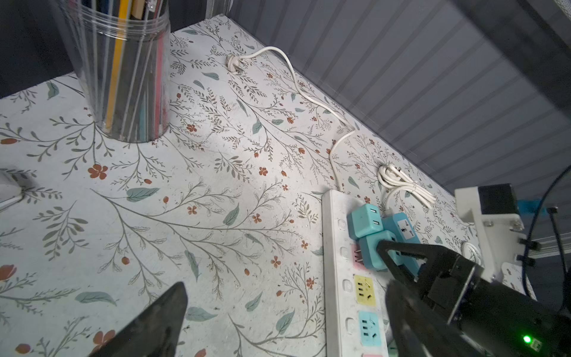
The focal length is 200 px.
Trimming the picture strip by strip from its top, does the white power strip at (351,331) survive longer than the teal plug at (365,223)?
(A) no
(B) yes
(B)
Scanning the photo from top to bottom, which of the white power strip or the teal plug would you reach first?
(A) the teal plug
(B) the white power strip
(A)
